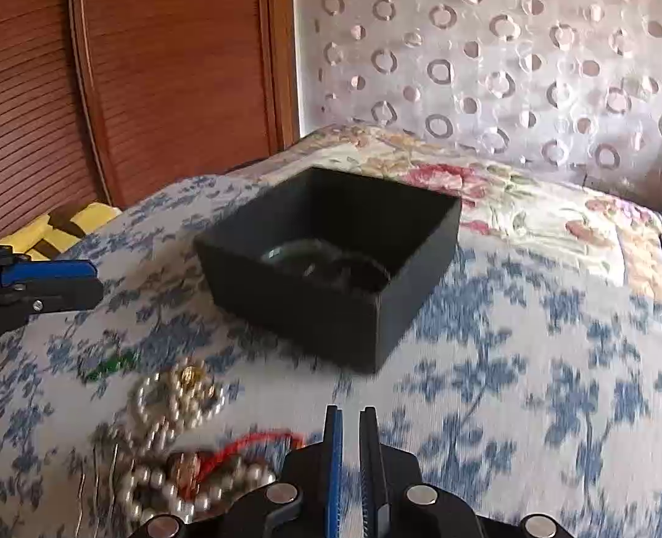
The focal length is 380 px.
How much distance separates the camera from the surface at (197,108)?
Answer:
Looks like 1.061 m.
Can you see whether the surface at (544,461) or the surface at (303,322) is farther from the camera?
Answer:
The surface at (303,322) is further.
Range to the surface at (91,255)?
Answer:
I'd estimate 0.344 m.
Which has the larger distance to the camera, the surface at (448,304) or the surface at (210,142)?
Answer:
The surface at (210,142) is further.
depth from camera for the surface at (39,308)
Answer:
It's about 0.148 m away.
